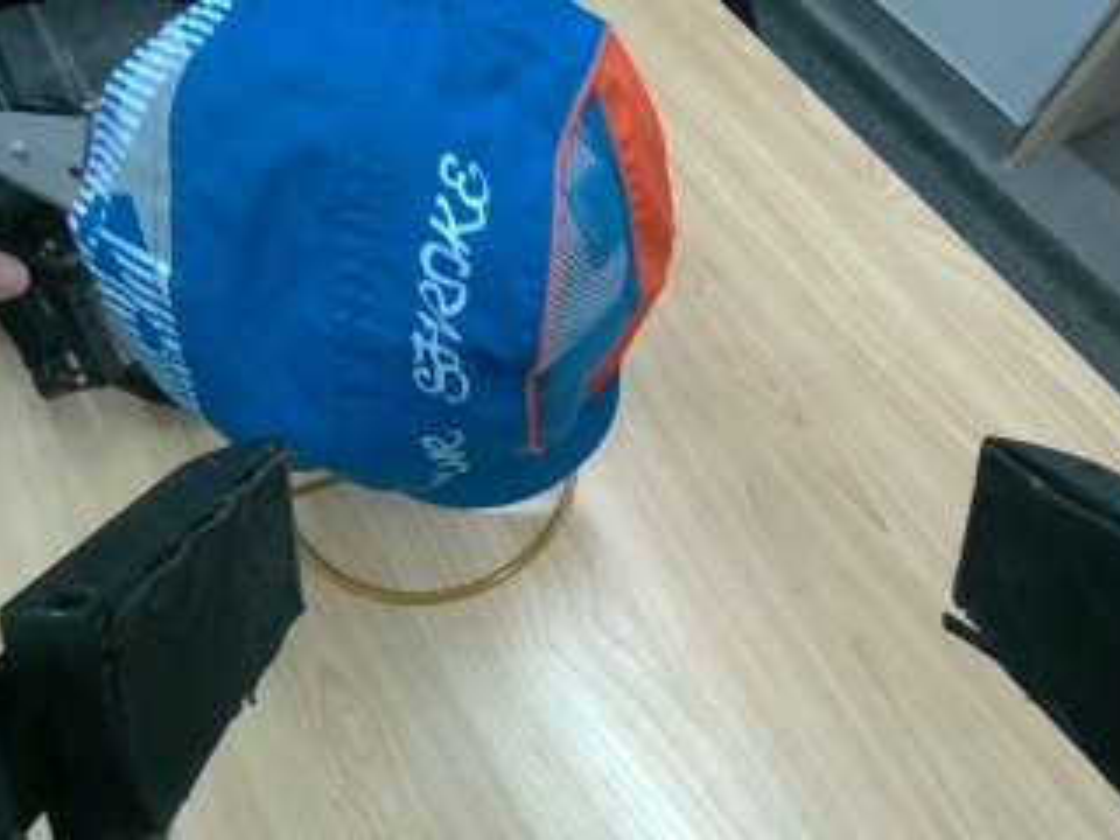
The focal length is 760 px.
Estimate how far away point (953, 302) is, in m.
0.479
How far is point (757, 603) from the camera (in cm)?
37.6
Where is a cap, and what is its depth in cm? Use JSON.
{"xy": [379, 246], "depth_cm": 17.2}
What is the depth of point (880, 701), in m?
0.359
